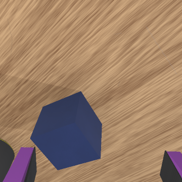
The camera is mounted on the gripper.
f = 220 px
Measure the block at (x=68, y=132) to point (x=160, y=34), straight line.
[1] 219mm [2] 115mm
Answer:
2
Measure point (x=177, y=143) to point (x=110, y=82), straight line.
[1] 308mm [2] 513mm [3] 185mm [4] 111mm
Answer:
4
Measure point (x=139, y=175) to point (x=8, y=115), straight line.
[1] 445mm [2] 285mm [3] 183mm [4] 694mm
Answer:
3
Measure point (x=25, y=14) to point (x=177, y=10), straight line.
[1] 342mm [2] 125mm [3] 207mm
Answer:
2
